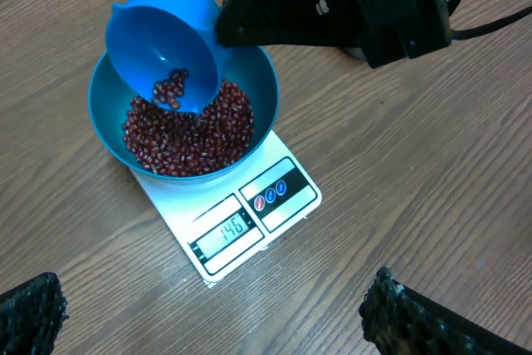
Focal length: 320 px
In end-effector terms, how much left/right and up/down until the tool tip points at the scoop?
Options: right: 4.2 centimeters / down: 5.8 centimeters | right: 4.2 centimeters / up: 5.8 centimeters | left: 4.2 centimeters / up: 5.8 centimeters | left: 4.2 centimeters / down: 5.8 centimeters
left: 4.2 centimeters / up: 5.8 centimeters

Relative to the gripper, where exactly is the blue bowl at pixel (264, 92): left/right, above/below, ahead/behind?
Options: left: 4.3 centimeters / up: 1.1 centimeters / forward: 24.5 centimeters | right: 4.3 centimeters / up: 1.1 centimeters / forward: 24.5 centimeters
right: 4.3 centimeters / up: 1.1 centimeters / forward: 24.5 centimeters

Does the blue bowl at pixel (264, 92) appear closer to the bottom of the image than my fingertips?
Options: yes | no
no

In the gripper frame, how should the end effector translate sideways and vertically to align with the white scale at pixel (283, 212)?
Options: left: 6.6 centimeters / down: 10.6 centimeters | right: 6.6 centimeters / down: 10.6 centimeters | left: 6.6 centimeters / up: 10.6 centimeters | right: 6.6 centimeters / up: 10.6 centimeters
right: 6.6 centimeters / down: 10.6 centimeters

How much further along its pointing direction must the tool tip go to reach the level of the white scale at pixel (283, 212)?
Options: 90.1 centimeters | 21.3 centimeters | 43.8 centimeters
21.3 centimeters

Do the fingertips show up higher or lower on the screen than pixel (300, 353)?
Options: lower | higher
higher

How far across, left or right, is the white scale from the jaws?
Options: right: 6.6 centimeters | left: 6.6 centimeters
right: 6.6 centimeters

